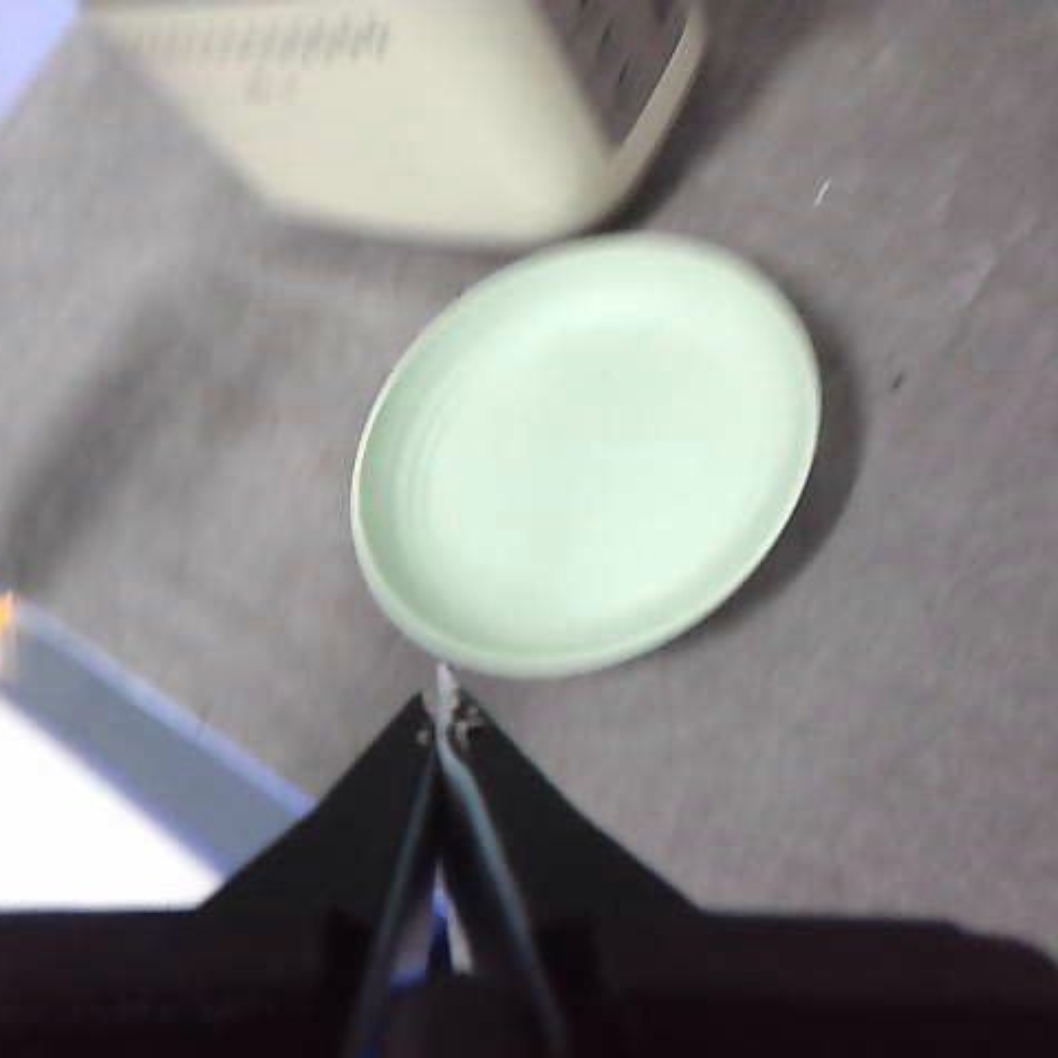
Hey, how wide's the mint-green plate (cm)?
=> About 19.9 cm, judging by the image.
